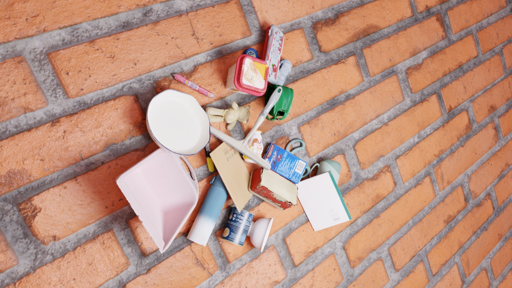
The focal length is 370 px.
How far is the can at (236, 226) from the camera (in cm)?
117.9
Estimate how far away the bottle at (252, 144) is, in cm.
122.2
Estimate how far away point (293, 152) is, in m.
1.321
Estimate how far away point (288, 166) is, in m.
1.274
